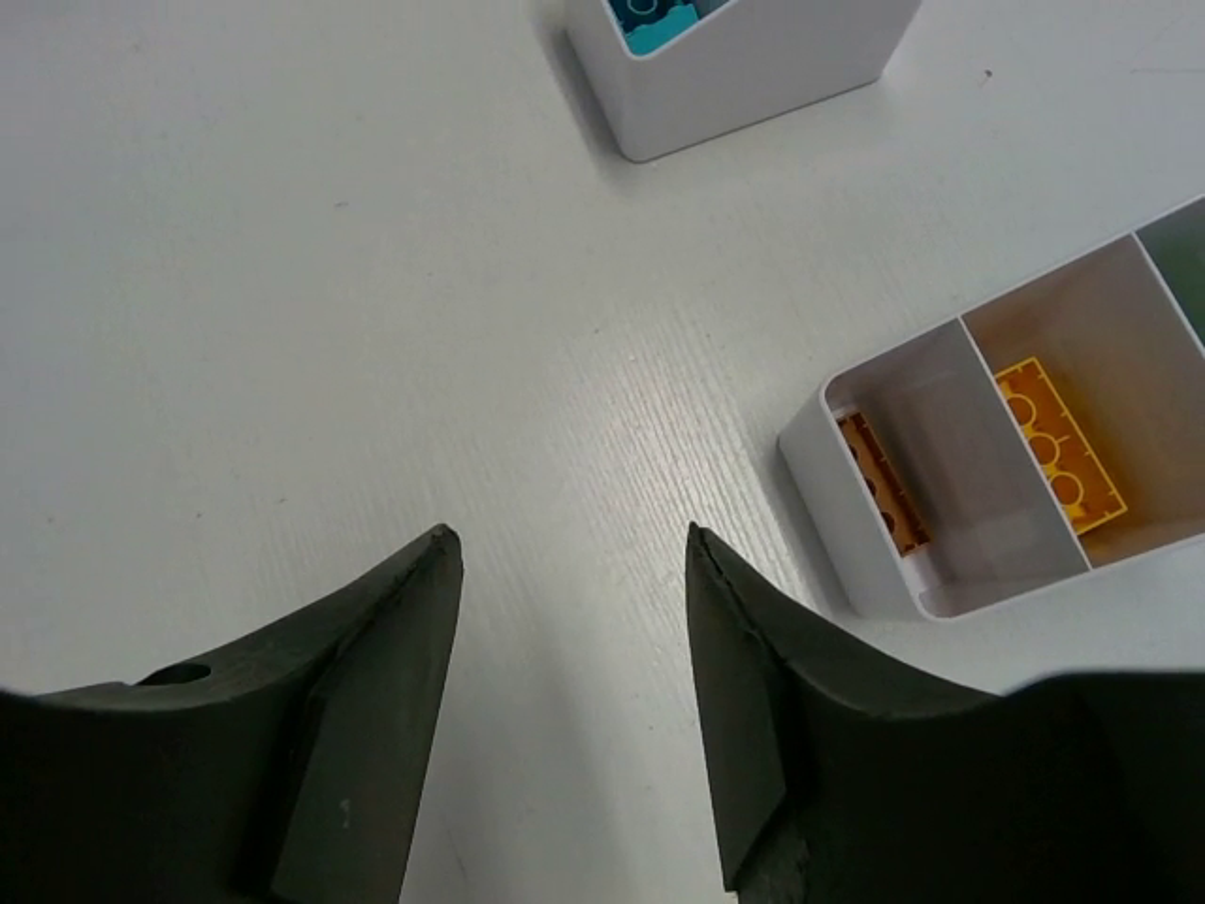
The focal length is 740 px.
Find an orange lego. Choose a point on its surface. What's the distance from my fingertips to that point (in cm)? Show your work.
Where the fingertips would meet: pixel (571, 545), depth ≈ 14.9 cm
Orange lego: pixel (1081, 484), depth ≈ 26.3 cm
Forward = object depth - fingertip depth = 26.3 - 14.9 = 11.4 cm
Right of the fingertips ≈ 17.9 cm
Down from the fingertips ≈ -0.9 cm
Straight-line distance = √(forward² + right² + down²) = √(11.4² + 17.9² + (-0.9)²) = 21.2 cm
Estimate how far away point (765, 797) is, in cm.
8.0
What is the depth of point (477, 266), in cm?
34.8
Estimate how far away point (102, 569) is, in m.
0.32
